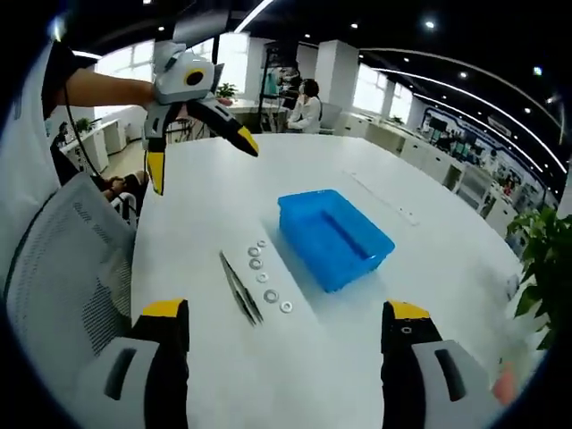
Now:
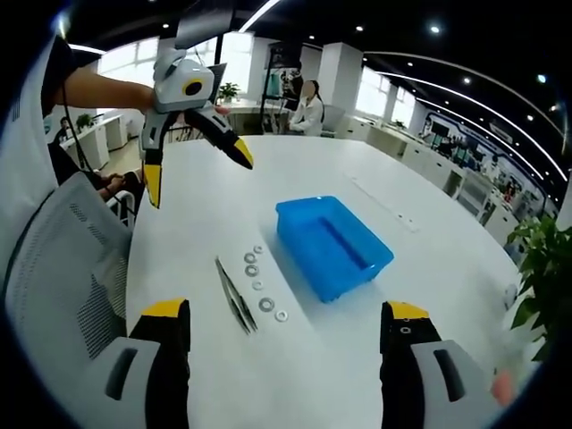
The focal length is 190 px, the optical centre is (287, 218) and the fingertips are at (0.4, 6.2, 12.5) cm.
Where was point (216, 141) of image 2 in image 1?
[220, 131]
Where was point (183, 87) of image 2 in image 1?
[184, 77]
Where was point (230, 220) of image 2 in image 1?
[232, 215]
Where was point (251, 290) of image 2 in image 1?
[256, 283]
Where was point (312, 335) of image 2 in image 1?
[316, 326]
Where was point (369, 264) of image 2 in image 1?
[370, 255]
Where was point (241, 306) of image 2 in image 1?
[246, 298]
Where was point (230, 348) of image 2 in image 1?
[234, 340]
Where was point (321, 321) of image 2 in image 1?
[325, 311]
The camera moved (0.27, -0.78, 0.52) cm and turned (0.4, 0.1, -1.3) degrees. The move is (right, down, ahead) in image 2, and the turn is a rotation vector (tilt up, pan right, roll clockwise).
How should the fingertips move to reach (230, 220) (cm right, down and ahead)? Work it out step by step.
In image 1: (232, 215)
Lens distortion: small
With the camera's turn undone = (232, 215) rotated by (-0.4, -0.1, 1.3) degrees = (232, 215)
Shift in y = 215 - 220 = -5 px, too small to triangulate
Estimated depth ≈ 33.1 cm
Right of the camera ≈ -10.3 cm
Down from the camera ≈ 0.2 cm
Offset = (right, down, depth) - fingertips = (-10.3, 0.2, 33.1) - (0.4, 6.2, 12.5) = (-10.7, -6.0, 20.6) cm
Between the fingers? no
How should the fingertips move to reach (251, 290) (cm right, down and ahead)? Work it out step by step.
In image 1: (256, 283)
Lens distortion: small
With the camera's turn undone = (256, 283) rotated by (-0.4, -0.1, 1.3) degrees = (254, 284)
Shift in y = 284 - 290 = -6 px, too small to triangulate
Estimated depth ≈ 22.9 cm
Right of the camera ≈ -4.6 cm
Down from the camera ≈ 9.3 cm
Offset = (right, down, depth) - fingertips = (-4.6, 9.3, 22.9) - (0.4, 6.2, 12.5) = (-5.0, 3.1, 10.4) cm
Between the fingers? no
